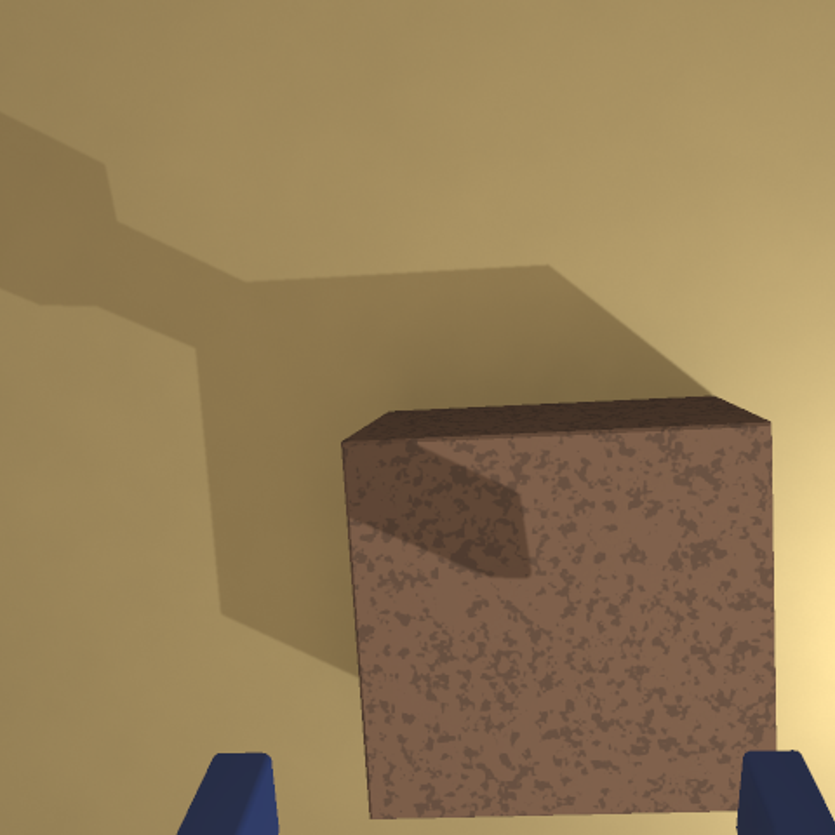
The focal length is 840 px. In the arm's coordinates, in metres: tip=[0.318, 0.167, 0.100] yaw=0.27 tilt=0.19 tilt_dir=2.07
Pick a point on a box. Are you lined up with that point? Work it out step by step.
Box: at (562, 606)
Where the gripper would land: (516, 659)
Offset right in the picture: about 0.011 m
Offset up in the picture: about 0.013 m
Picture right, in the arm's axes = (cos(yaw), sin(yaw)) = (cos(0.27), sin(0.27)) = (0.964, 0.267)
Picture up, in the arm's axes = (-sin(yaw), cos(yaw)) = (-0.267, 0.964)
Move = offset right * picture right + offset up * picture up = 0.011 * (0.964, 0.267) + 0.013 * (-0.267, 0.964) = (0.007, 0.015) m
Target = tip + move = (0.318, 0.167) + (0.007, 0.015) = (0.325, 0.182) m
Length of the move = sqrt(0.007^2 + 0.015^2) = 0.017 m
Lined up (within 0.02 m)? 0.017 < 0.02, so yes
